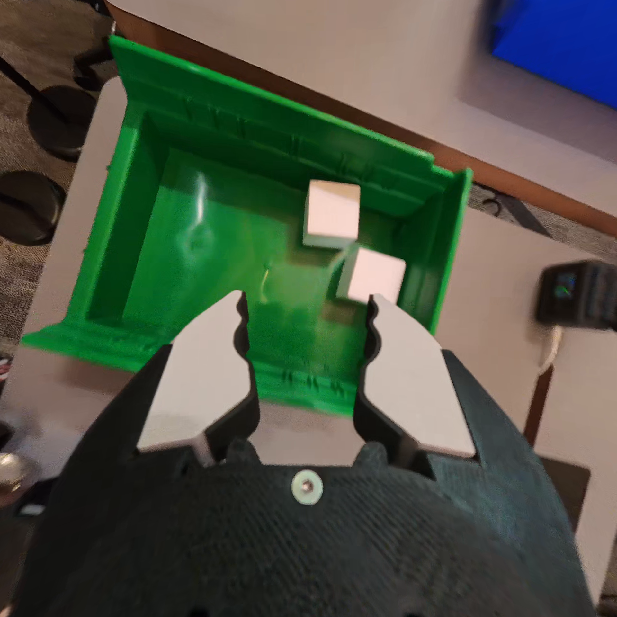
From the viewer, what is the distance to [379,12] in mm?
263

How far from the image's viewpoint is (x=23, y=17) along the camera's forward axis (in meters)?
0.870

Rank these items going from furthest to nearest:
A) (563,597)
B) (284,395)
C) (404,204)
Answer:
1. (404,204)
2. (284,395)
3. (563,597)

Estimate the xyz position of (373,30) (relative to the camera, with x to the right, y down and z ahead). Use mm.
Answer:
(65, -281, 262)

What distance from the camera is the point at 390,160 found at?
216 mm

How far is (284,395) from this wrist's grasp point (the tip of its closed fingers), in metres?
0.089

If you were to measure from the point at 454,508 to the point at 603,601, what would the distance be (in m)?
2.038

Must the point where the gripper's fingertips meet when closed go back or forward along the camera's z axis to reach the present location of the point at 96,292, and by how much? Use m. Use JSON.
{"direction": "forward", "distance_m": 0.078}

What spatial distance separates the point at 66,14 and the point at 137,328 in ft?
4.532

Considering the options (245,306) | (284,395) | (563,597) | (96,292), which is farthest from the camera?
(96,292)

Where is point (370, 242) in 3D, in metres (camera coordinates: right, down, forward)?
(0.072, -0.077, 0.301)

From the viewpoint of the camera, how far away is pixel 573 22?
23.1cm

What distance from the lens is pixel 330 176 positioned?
25.3 cm

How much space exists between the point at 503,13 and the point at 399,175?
0.187 m

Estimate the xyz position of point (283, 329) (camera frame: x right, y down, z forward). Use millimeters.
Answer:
(-28, 23, 290)

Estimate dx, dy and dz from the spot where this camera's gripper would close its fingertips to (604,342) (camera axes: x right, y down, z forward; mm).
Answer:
(396, 52, 200)

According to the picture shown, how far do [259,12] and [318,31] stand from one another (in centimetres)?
5.8

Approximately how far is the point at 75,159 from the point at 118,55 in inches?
40.45

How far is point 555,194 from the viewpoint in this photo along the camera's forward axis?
292 mm

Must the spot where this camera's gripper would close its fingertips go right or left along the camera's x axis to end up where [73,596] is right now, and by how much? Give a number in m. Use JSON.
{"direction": "left", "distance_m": 0.034}

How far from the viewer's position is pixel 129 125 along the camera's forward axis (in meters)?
0.223

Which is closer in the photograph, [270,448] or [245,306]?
[245,306]

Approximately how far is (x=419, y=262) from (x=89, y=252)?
291 mm

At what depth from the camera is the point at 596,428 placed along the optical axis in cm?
34.5

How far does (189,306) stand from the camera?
27.6 centimetres

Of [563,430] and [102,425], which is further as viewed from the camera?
[563,430]

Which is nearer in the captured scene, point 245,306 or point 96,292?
point 245,306
